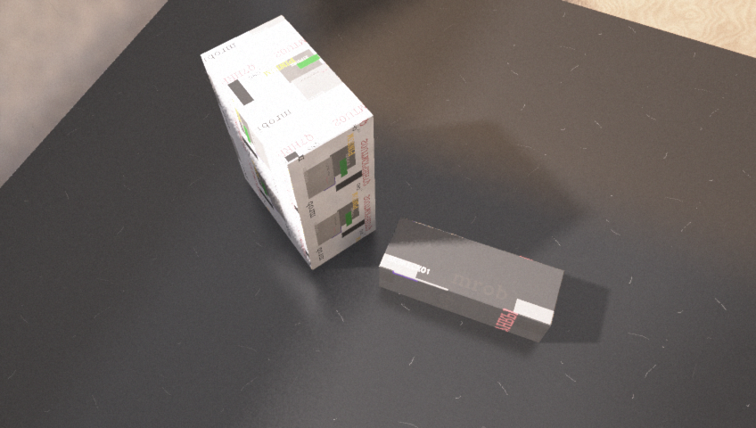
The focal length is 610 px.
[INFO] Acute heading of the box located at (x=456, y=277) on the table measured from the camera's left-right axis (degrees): 21
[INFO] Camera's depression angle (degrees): 61
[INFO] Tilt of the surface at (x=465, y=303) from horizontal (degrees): 90
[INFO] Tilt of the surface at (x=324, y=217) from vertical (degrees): 0
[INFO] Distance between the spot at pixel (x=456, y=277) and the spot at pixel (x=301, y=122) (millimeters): 185
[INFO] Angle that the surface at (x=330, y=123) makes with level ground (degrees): 0
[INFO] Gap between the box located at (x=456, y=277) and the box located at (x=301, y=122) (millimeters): 24
